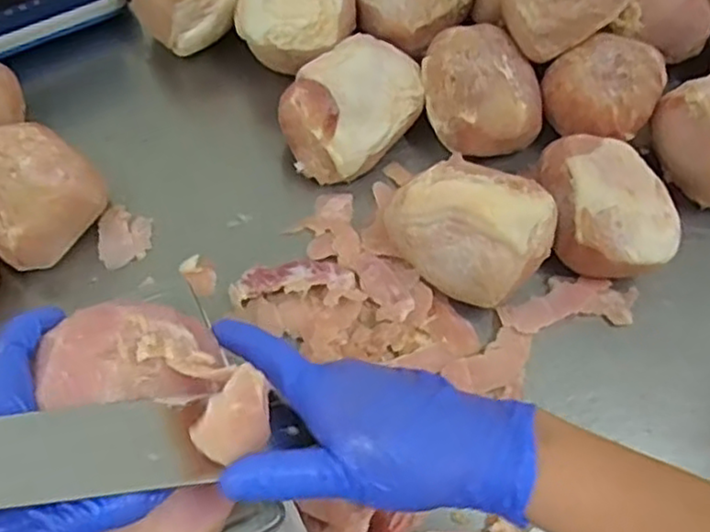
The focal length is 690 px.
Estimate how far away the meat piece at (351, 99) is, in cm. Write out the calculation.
Edges: (409, 56), (298, 172)
Actual size ≈ 15.6 cm
Apparent size = √((409 − 298)² + (172 − 56)²) = 161 px
Distance = focal length × actual size ÷ apparent size = 690 × 15.6 ÷ 161 = 66.9 cm
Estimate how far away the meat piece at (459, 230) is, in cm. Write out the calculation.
Edges: (416, 175), (525, 280)
Actual size ≈ 12.9 cm
Apparent size = √((525 − 416)² + (280 − 175)²) = 151 px
Distance = focal length × actual size ÷ apparent size = 690 × 12.9 ÷ 151 = 58.9 cm
